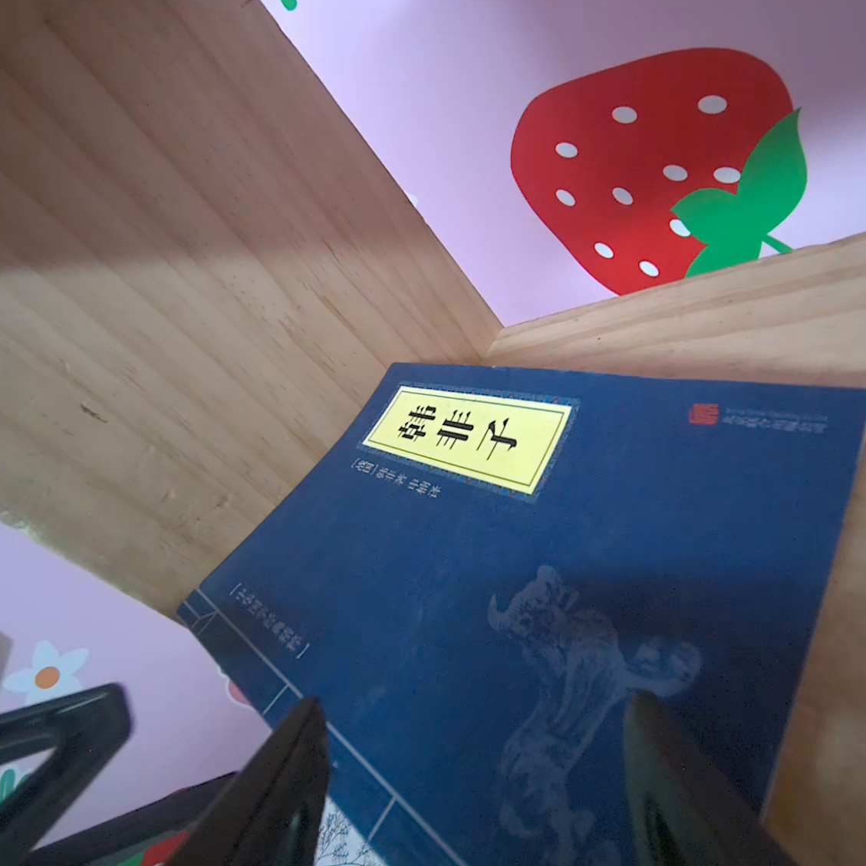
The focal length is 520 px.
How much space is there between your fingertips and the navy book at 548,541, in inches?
2.2 in
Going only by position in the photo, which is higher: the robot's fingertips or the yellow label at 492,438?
the yellow label at 492,438
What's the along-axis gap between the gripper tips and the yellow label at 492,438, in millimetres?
97 mm
